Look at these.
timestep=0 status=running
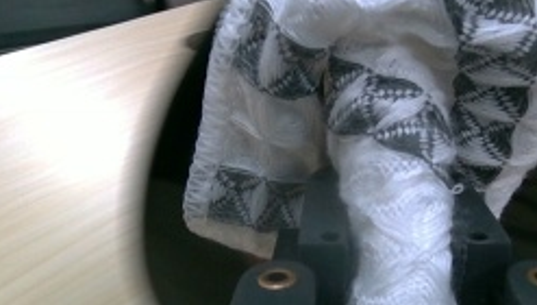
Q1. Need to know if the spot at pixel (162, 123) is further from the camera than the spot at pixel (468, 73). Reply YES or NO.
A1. YES

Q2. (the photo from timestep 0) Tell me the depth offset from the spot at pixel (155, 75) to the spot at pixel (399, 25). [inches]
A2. Estimated -13.3 inches.

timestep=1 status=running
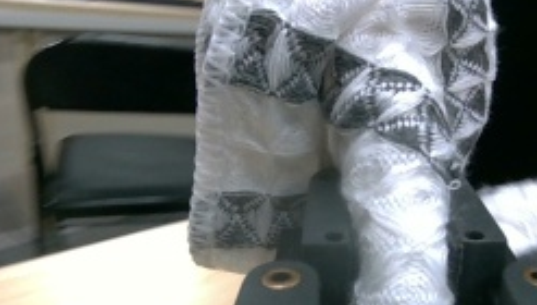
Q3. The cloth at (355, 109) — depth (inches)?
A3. It's roughly 3.4 inches from the lens.

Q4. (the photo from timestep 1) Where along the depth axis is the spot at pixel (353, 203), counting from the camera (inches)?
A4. 3.3 inches from the camera.

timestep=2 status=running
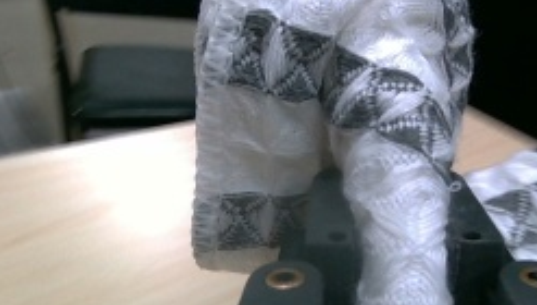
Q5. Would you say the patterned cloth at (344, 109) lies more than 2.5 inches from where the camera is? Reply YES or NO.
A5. YES

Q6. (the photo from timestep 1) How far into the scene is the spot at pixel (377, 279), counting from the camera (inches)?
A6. Depth: 3.0 inches.

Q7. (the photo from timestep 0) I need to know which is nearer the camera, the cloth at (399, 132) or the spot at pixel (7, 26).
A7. The cloth at (399, 132), I think.

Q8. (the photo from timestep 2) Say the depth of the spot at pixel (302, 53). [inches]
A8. Estimated at 3.5 inches.

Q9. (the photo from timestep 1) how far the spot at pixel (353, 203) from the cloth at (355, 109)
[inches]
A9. Approximately 0.7 inches.

